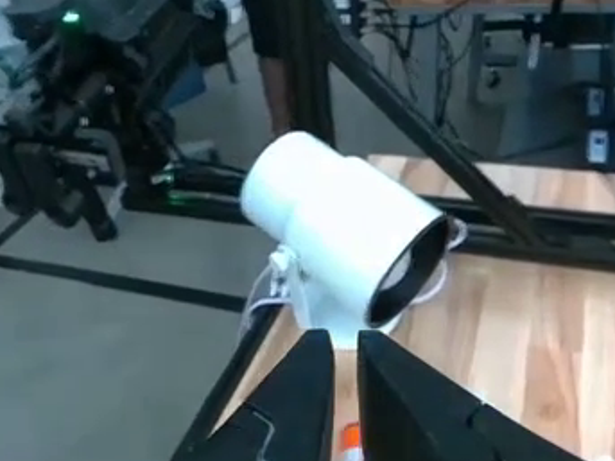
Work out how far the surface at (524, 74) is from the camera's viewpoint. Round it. 248 cm.
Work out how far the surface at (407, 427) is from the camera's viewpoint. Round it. 7 cm.
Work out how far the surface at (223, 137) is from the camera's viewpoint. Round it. 262 cm.
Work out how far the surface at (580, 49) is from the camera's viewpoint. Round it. 252 cm.
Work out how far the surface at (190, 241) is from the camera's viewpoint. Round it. 213 cm.
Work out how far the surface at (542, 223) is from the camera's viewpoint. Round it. 61 cm.
